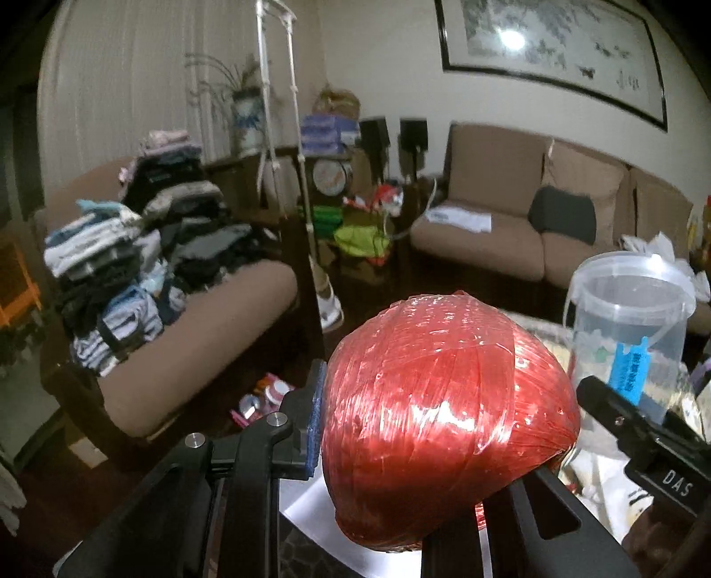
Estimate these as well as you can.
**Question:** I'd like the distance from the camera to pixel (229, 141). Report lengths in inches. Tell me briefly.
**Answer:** From where the picture was taken, pixel (229, 141) is about 44.8 in away.

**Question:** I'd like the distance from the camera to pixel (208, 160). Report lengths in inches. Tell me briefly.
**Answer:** From where the picture was taken, pixel (208, 160) is about 43.2 in away.

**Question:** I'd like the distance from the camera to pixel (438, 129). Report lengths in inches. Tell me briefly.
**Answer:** From where the picture was taken, pixel (438, 129) is about 59.4 in away.

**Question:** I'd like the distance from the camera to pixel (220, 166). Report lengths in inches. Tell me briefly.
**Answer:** From where the picture was taken, pixel (220, 166) is about 41.0 in away.

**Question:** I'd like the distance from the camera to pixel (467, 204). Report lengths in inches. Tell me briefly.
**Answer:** From where the picture was taken, pixel (467, 204) is about 56.2 in away.

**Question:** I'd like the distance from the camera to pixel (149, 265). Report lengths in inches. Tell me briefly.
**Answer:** From where the picture was taken, pixel (149, 265) is about 25.7 in away.

